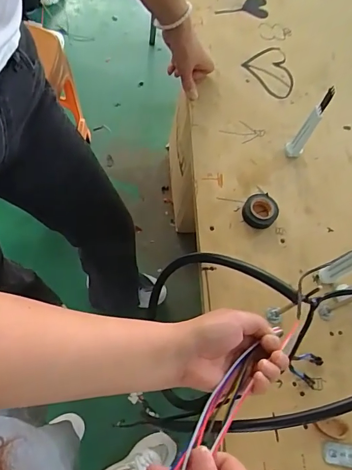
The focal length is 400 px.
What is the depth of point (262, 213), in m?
0.61
